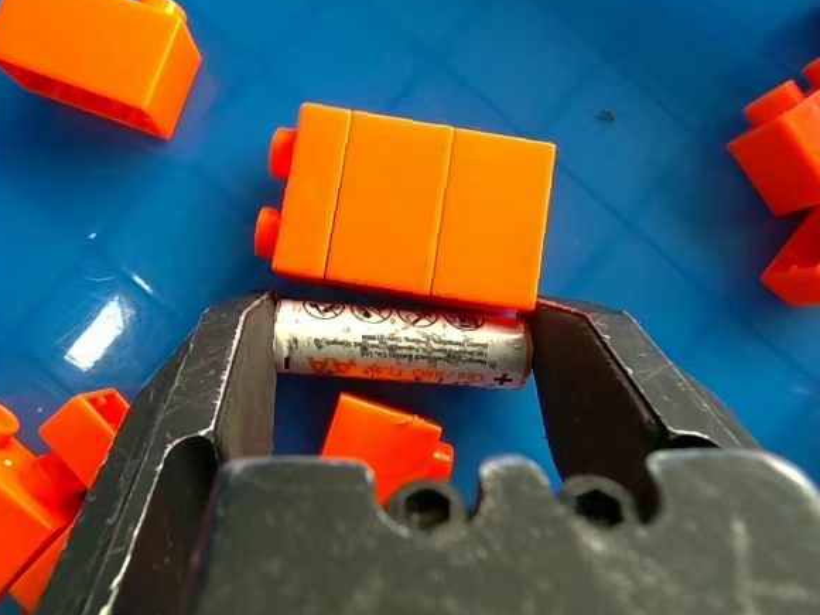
After turning the image a quarter turn clockwise, would the large orange block seen at [778, 153] sit below or above the battery seen at [334, 340]? Format: JSON
=> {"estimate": "below"}
If y coordinates were measured upward from the bottom edge of the photo, which of the battery seen at [334, 340] or the large orange block seen at [778, 153] would have the larger y? Format: JSON
=> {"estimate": "the large orange block"}
Printing this photo line by line beginning at the top, would the large orange block seen at [778, 153] start printing earlier than the battery seen at [334, 340]? Format: JSON
=> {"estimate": "yes"}
If the camera photo were rotated 360 degrees, which side of the large orange block seen at [778, 153] would the battery seen at [334, 340] appear on: left or right? Format: JSON
=> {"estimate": "left"}
